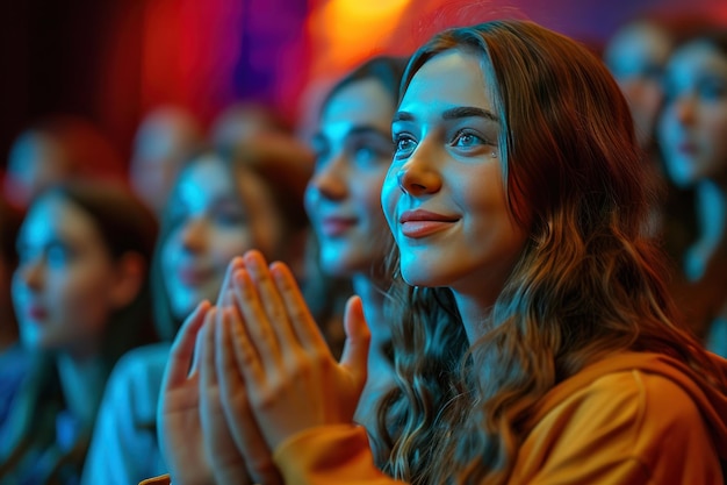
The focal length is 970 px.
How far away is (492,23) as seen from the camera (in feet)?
4.47

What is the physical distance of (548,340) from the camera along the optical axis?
122cm

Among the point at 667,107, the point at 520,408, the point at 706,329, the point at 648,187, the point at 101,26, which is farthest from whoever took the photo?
the point at 101,26

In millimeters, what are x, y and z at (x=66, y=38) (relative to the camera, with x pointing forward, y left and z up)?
(5949, 1816, 1244)

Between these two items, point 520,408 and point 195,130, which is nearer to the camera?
point 520,408

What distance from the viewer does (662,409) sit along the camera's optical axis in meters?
1.10

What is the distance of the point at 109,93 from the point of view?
615 centimetres

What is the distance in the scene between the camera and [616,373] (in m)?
1.14

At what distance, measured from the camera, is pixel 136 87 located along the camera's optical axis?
6203 mm

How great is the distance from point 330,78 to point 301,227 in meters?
2.93

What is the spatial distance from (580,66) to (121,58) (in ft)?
17.2

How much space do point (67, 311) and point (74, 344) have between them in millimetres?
108

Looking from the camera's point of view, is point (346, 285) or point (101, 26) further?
point (101, 26)

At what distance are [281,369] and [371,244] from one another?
0.87m

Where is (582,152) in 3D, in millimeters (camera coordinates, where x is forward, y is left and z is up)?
(1271, -286, 117)

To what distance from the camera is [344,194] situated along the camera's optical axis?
2.06 meters

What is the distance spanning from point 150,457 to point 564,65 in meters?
1.40

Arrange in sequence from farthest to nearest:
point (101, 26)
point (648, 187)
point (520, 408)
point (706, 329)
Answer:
point (101, 26), point (706, 329), point (648, 187), point (520, 408)

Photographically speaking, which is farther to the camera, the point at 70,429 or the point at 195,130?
the point at 195,130

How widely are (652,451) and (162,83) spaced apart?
18.2 feet

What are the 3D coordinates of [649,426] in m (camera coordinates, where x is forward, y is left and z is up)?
(1.08, -0.32, -0.20)

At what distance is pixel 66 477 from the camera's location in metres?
2.43

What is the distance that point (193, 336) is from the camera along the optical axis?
1.37m
